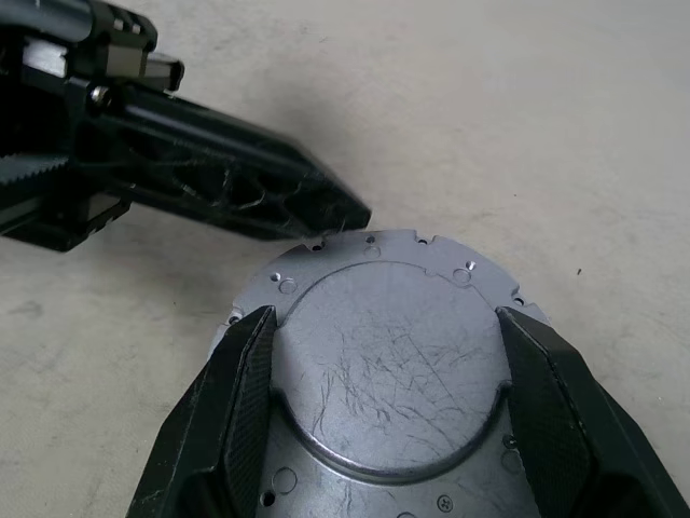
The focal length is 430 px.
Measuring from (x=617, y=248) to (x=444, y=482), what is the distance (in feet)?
0.392

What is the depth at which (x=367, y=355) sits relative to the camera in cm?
9.7

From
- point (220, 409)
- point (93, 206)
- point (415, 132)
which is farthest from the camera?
point (415, 132)

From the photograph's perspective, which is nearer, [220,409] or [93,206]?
[220,409]

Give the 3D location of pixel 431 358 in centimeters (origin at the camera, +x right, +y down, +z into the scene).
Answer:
(2.1, 2.3, 9.6)

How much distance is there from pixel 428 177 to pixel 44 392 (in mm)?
151

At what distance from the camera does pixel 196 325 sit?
13.1cm

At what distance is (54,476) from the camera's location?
107 millimetres

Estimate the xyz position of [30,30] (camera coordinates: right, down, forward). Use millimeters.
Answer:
(-61, -45, 85)

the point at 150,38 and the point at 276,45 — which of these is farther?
the point at 276,45

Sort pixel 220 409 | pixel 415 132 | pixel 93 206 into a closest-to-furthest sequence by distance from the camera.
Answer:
pixel 220 409 < pixel 93 206 < pixel 415 132

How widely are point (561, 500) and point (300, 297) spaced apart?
6.8cm

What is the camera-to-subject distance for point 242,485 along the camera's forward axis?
2.76 inches

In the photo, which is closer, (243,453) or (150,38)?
(243,453)

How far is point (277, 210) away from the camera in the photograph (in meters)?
0.101

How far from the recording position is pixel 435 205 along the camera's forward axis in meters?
0.168

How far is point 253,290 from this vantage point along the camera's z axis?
11.0 centimetres

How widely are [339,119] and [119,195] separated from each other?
0.124m

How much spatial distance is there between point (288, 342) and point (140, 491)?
46 mm

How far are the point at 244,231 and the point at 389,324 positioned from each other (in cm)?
4.3

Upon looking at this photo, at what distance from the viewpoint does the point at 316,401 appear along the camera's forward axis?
9.1 centimetres

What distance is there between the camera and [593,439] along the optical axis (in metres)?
0.064

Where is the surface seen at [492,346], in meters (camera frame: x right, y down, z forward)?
(0.036, 0.021, 0.099)
